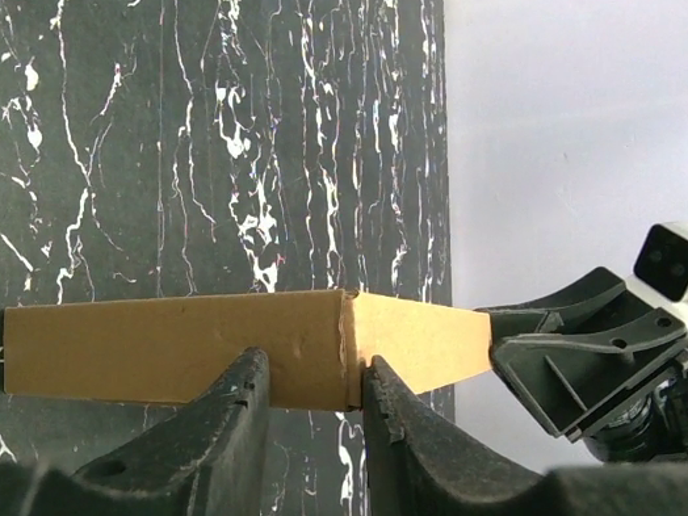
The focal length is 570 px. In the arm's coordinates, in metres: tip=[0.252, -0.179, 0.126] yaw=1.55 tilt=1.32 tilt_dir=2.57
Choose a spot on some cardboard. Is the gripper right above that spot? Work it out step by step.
Cardboard: at (125, 349)
Spot straight below the gripper: (312, 360)
Error right in the image ≈ -0.005 m
Error up in the image ≈ 0.002 m
Image right, in the arm's axes = (cos(yaw), sin(yaw)) = (cos(1.55), sin(1.55)) = (0.021, 1.000)
Image up, in the arm's axes = (-sin(yaw), cos(yaw)) = (-1.000, 0.021)
Move = error right * image right + error up * image up = -0.005 * (0.021, 1.000) + 0.002 * (-1.000, 0.021) = (-0.002, -0.005) m
Target = tip + move = (0.252, -0.179) + (-0.002, -0.005) = (0.250, -0.184) m
Distance to move = sqrt((-0.002)^2 + (-0.005)^2) = 0.005 m
Lined up (within 0.02 m)? 0.005 < 0.02, so yes
